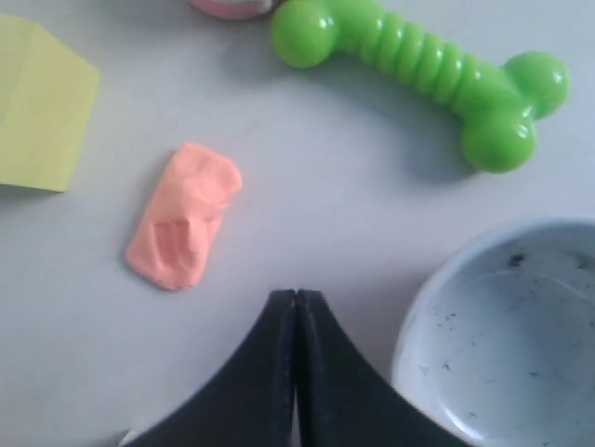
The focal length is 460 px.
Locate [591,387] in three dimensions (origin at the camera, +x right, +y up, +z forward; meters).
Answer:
(0.132, -0.082, 0.206)

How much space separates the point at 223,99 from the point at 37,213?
105mm

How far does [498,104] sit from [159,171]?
15.8 centimetres

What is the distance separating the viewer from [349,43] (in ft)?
0.678

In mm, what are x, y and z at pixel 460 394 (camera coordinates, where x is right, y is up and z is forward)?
(75, -88, 211)

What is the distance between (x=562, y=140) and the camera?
226 mm

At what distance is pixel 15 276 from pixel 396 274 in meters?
0.183

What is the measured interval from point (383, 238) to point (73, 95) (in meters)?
0.156

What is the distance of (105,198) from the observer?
0.731 feet

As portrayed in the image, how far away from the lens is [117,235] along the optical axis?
222 millimetres

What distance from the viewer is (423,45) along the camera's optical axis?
20.0cm

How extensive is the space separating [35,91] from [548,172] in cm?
23.0

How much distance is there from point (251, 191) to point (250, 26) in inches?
3.20

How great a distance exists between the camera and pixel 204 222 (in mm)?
207

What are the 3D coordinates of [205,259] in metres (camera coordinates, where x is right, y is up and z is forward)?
(-0.042, -0.026, 0.214)

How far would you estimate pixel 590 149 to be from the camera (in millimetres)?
226

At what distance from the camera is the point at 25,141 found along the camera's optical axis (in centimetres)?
17.9

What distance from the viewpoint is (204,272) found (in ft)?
0.726
